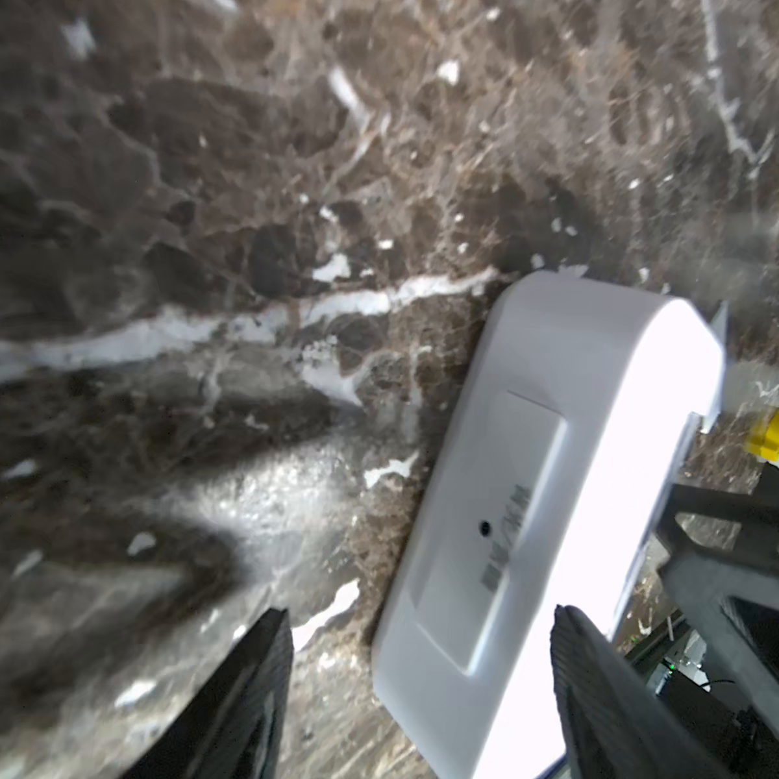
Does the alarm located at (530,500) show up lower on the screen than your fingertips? No.
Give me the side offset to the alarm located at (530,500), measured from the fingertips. Probably 0.028 m right.
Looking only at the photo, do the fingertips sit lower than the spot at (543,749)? No.
